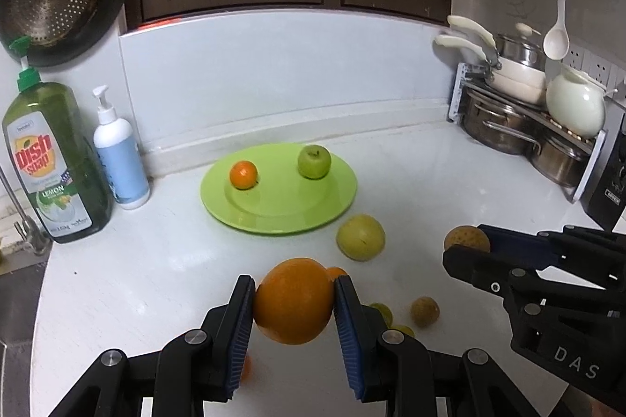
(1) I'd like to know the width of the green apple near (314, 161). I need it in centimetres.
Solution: Around 5.0 cm across.
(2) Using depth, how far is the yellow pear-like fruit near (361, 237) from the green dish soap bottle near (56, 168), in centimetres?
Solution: roughly 37.5 cm
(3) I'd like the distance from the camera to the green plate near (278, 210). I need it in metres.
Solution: Depth: 0.376 m.
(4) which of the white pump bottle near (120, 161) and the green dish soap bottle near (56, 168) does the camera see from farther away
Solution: It would be the white pump bottle.
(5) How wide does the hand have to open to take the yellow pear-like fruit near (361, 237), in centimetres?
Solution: Approximately 5.0 cm.
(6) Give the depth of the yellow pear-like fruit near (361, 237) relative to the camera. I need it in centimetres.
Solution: Its depth is about 28.7 cm.
